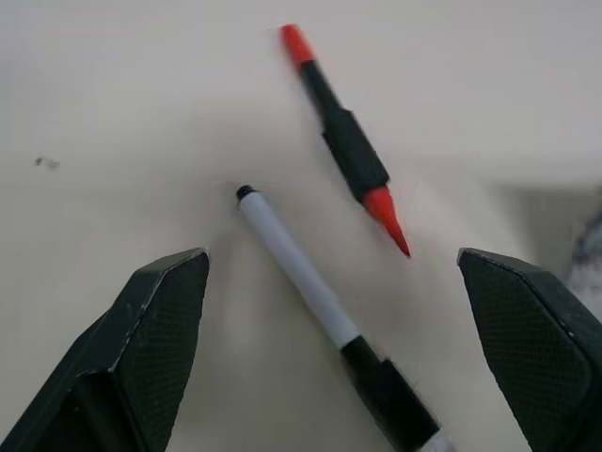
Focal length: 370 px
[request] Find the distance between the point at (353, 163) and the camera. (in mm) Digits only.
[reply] 152
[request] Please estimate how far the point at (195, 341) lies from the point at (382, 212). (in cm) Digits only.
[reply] 8.6
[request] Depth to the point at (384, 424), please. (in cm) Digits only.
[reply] 11.1
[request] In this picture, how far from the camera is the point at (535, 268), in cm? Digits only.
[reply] 7.7
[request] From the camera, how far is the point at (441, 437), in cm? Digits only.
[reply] 10.9
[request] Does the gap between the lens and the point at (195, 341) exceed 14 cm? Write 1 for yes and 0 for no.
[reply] 0
